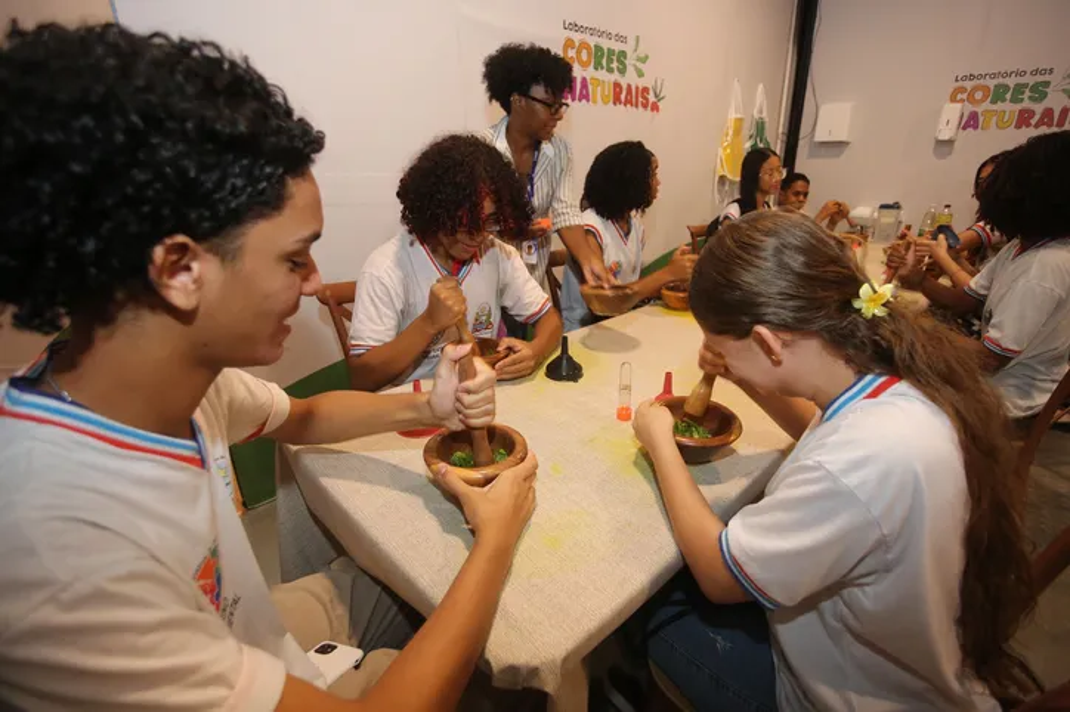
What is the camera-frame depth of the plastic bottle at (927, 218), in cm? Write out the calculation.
Opposite edges: (934, 204), (922, 236)
True size across the line of sight ≈ 25.1 cm
Apparent size = √((934 − 922)² + (236 − 204)²) = 34 px
Focal length ≈ 540 px
Distance from the camera = focal length × true size / apparent size = 540 × 25.1 / 34 = 398.6 cm
